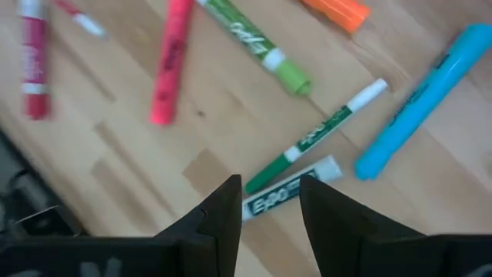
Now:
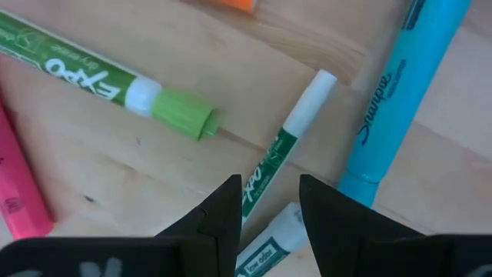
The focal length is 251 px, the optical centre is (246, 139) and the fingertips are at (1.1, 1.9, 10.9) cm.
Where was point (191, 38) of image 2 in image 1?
[312, 39]
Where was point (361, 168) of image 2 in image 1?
[385, 140]
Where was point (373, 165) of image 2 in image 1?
[392, 141]
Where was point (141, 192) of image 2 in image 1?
[238, 120]
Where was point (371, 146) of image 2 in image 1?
[395, 129]
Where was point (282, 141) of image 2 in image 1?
[343, 111]
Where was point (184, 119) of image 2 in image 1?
[292, 80]
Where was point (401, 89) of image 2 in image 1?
[422, 99]
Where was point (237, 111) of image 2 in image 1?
[320, 87]
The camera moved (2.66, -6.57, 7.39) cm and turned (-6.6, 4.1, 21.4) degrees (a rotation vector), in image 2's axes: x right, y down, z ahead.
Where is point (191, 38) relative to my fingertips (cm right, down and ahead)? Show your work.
Same point in image 1: (312, 39)
Lens distortion: small
Without the rotation = (312, 39) rotated by (6.6, -4.1, -21.4) degrees = (249, -9)
Disparity in x = 249 - 191 = 58 px
Pixels from centre = 249 - 246 = 3 px
Depth = (focal length * move right - pixels from centre * move ahead) / disparity = (251 * 2.66 - 3 * 7.39) / 58 = (667.66 - 22.17) / 58 = 645.49 / 58 = 11.1 cm
Right of the camera = (x - centre x) * depth / focal length = (191 - 246) * 11.1 / 251 = -2.4 cm
Down from the camera = (y - centre y) * depth / focal length = (38 - 139) * 11.1 / 251 = -4.5 cm
From the fingertips = (right, down, depth) - fingertips = (-2.4, -4.5, 11.1) - (1.1, 1.9, 10.9) = (-3.5, -6.4, 0.2) cm
Would the fingertips close on that exact spot? no
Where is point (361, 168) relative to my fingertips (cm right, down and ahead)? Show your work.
Same point in image 1: (385, 140)
Lens distortion: small
Without the rotation = (385, 140) rotated by (6.6, -4.1, -21.4) degrees = (351, 65)
Disparity in y = 65 - 168 = -103 px
Pixels from centre = 65 - 139 = -74 px
Depth = (focal length * move down - pixels from centre * move ahead) / disparity = (251 * (-6.57) - (-74) * 7.39) / (-103) = (-1649.07 - (-546.86)) / (-103) = -1102.21 / (-103) = 10.7 cm
Right of the camera = (x - centre x) * depth / focal length = (361 - 246) * 10.7 / 251 = 4.9 cm
Down from the camera = (y - centre y) * depth / focal length = (168 - 139) * 10.7 / 251 = 1.2 cm
From the fingertips = (right, down, depth) - fingertips = (4.9, 1.2, 10.7) - (1.1, 1.9, 10.9) = (3.8, -0.7, -0.2) cm
Would the fingertips close on that exact spot? maybe
